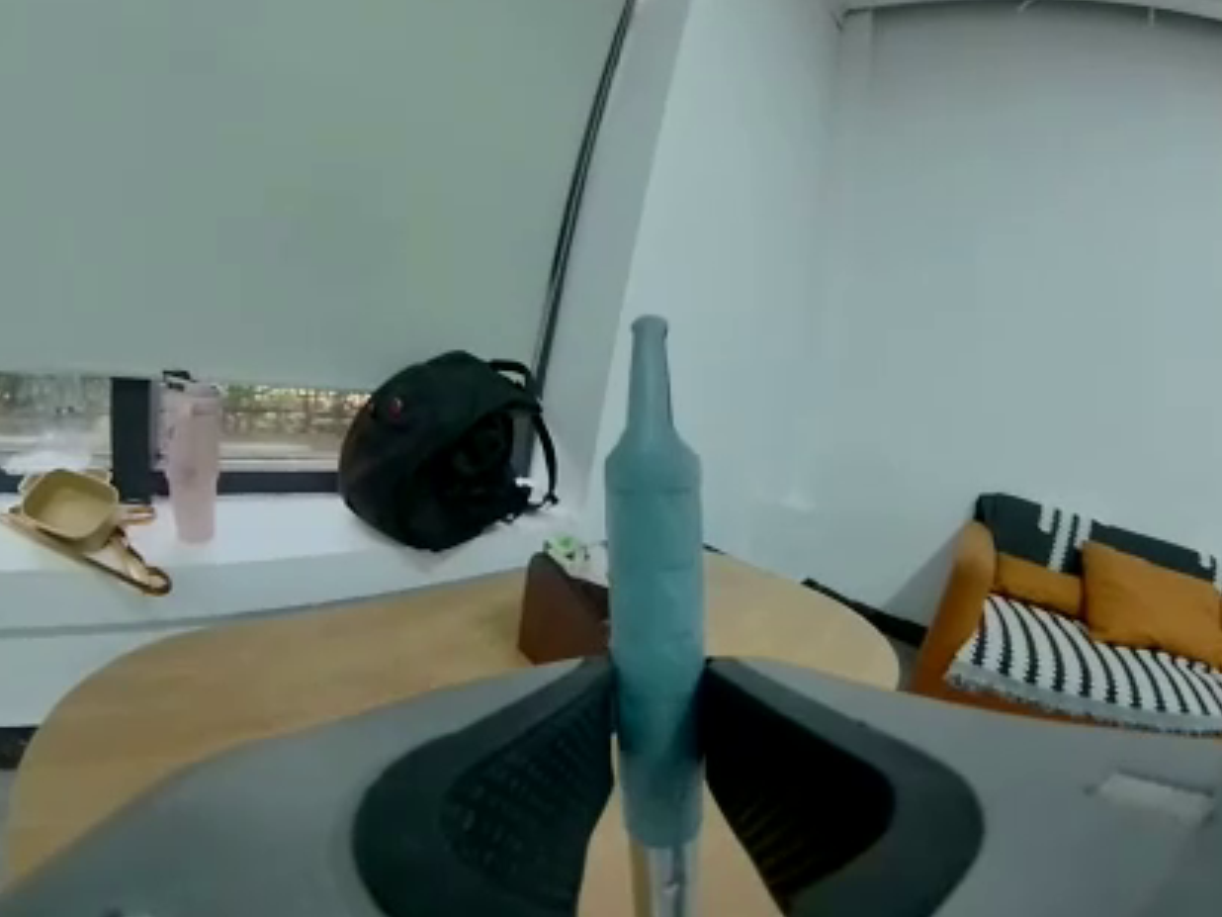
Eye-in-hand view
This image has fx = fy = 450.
### 0.9cm of clearance, enough for the teal grip at (654, 473)?
No

